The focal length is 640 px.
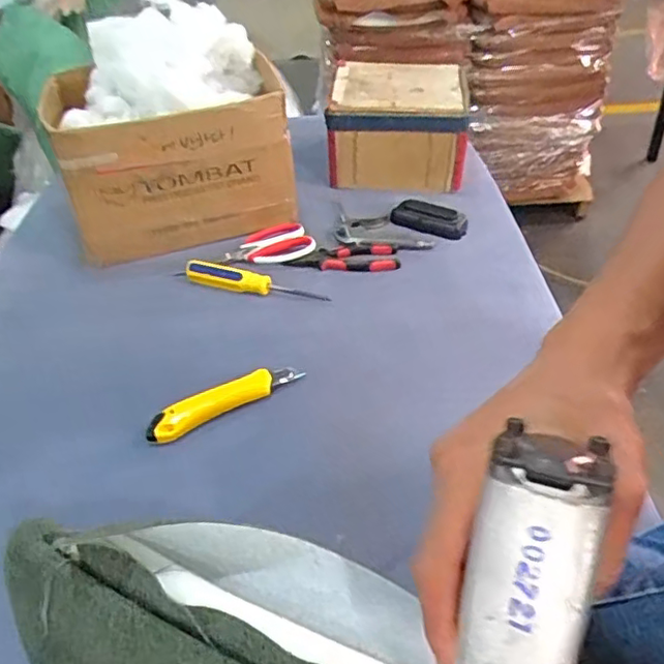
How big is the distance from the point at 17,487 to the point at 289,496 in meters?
0.250

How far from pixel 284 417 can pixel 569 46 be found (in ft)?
5.745

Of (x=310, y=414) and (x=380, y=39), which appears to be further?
(x=380, y=39)

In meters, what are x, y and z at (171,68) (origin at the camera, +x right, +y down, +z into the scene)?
(-0.222, -0.364, 0.887)

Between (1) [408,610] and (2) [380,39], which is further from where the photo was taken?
(2) [380,39]

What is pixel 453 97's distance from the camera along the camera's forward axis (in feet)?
3.313

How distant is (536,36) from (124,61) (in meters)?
1.433

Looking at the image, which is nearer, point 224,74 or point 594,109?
point 224,74

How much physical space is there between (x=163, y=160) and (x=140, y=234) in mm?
110

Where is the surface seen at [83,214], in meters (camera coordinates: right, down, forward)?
(-0.326, -0.154, 0.841)

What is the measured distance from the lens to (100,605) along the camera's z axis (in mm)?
309

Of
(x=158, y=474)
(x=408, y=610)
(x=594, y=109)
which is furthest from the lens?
(x=594, y=109)

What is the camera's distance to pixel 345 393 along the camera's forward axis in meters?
0.696

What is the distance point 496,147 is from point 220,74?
141.0cm

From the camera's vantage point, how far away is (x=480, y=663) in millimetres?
226

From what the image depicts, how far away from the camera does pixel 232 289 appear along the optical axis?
837 millimetres

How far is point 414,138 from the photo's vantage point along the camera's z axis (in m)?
0.975

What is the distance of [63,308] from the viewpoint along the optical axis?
0.795 metres

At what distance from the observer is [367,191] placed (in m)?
0.998

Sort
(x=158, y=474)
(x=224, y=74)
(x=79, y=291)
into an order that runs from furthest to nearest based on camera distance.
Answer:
(x=224, y=74) > (x=79, y=291) > (x=158, y=474)

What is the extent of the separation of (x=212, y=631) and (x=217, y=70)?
0.840 meters

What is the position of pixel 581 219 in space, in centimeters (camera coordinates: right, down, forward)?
(94.2, -42.3, 242.2)

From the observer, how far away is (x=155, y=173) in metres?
0.847
